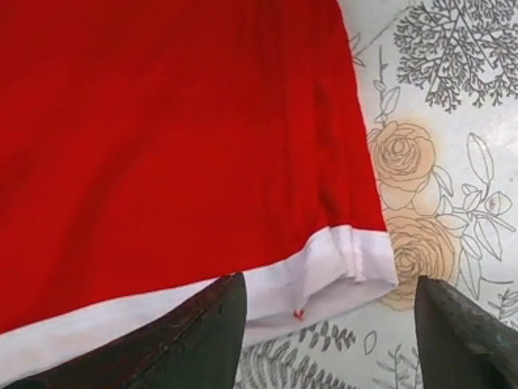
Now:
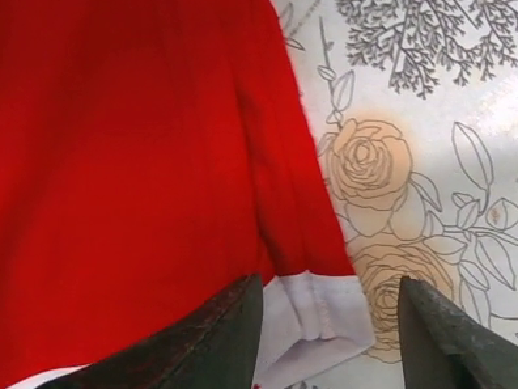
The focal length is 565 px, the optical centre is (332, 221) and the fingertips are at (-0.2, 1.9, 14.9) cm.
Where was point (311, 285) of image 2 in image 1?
[352, 238]
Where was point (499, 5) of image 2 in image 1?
[510, 56]
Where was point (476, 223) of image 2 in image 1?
[477, 208]
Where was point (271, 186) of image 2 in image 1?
[332, 162]
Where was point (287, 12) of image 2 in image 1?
[356, 38]
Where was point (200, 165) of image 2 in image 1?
[274, 139]
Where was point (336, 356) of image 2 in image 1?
[360, 299]
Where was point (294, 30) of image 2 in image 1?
[360, 52]
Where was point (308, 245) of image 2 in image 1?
[354, 207]
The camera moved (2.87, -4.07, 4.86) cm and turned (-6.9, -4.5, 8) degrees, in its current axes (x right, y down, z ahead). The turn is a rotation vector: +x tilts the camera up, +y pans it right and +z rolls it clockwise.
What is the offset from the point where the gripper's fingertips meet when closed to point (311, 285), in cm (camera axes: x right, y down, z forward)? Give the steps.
In image 1: (352, 238)
Lens distortion: small
Corrected for the turn = (352, 238) rotated by (6.9, 4.5, -8) degrees = (394, 164)
Parallax in y = 164 - 285 = -121 px
Pixels from centre = 164 - 221 = -57 px
Depth = (focal length * move down - pixels from centre * move ahead) / parallax = (565 * (-4.07) - (-57) * 4.86) / (-121) = (-2299.55 - (-277.02)) / (-121) = -2022.53 / (-121) = 16.7 cm
Right of the camera = (x - centre x) * depth / focal length = (311 - 332) * 16.7 / 565 = -0.6 cm
Down from the camera = (y - centre y) * depth / focal length = (285 - 221) * 16.7 / 565 = 1.9 cm
From the fingertips = (right, down, depth) - fingertips = (-0.6, 1.9, 16.7) - (-0.2, 1.9, 14.9) = (-0.4, 0.0, 1.8) cm
Is that point where the fingertips would close? maybe
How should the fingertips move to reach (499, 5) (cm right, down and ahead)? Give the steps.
In image 1: (510, 56)
Lens distortion: small
Corrected for the turn = (510, 56) rotated by (6.9, 4.5, -8) degrees = (538, -55)
Parallax in y = -55 - 5 = -60 px
Pixels from centre = -55 - 221 = -276 px
Depth = (focal length * move down - pixels from centre * move ahead) / parallax = (565 * (-4.07) - (-276) * 4.86) / (-60) = (-2299.55 - (-1341.36)) / (-60) = -958.19 / (-60) = 16.0 cm
Right of the camera = (x - centre x) * depth / focal length = (499 - 332) * 16.0 / 565 = 4.7 cm
Down from the camera = (y - centre y) * depth / focal length = (5 - 221) * 16.0 / 565 = -6.1 cm
From the fingertips = (right, down, depth) - fingertips = (4.7, -6.1, 16.0) - (-0.2, 1.9, 14.9) = (4.9, -8.0, 1.1) cm
Is that point where the fingertips would close? no
